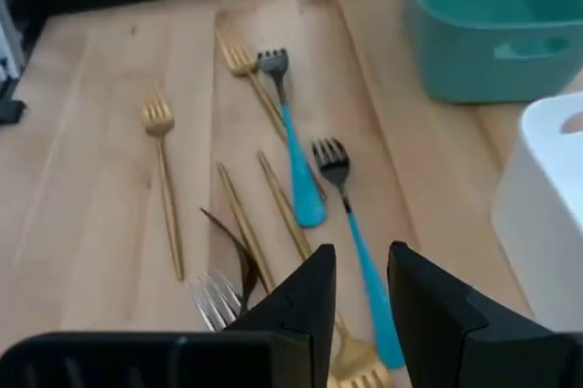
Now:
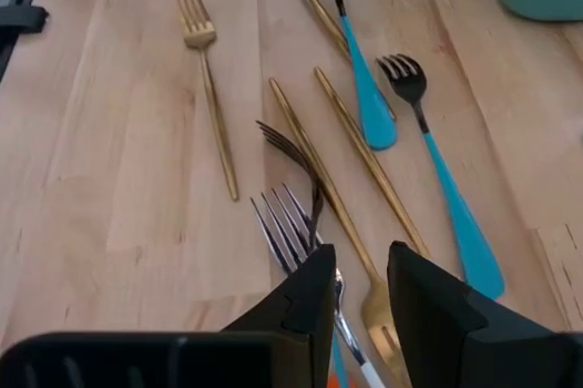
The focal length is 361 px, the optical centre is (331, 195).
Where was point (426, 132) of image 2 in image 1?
[349, 212]
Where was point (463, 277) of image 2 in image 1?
[376, 348]
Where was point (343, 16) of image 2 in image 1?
[283, 104]
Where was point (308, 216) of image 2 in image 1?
[240, 295]
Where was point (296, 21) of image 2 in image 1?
[245, 108]
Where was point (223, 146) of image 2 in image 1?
[171, 228]
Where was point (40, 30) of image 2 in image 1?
[17, 121]
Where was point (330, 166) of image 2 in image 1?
[265, 245]
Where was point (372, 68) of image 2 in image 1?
[307, 151]
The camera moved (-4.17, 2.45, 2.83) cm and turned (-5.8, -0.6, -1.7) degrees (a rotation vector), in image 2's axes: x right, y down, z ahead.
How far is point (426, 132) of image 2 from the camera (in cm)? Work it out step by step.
Same point in image 1: (349, 212)
Lens distortion: small
Corrected for the turn = (349, 212) rotated by (5.8, 0.6, 1.7) degrees = (353, 176)
Disparity in x = 353 - 426 = -73 px
Pixels from centre = 353 - 331 = 22 px
Depth = (focal length × move right - pixels from centre × move ahead) / disparity = (361 × (-4.17) - 22 × 2.83) / (-73) = (-1505.37 - 62.26) / (-73) = -1567.63 / (-73) = 21.5 cm
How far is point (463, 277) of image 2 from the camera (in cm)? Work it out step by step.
Same point in image 1: (376, 348)
Lens distortion: small
Corrected for the turn = (376, 348) rotated by (5.8, 0.6, 1.7) degrees = (374, 308)
Disparity in x = 374 - 463 = -89 px
Pixels from centre = 374 - 331 = 43 px
Depth = (focal length × move right - pixels from centre × move ahead) / disparity = (361 × (-4.17) - 43 × 2.83) / (-89) = (-1505.37 - 121.69) / (-89) = -1627.06 / (-89) = 18.3 cm
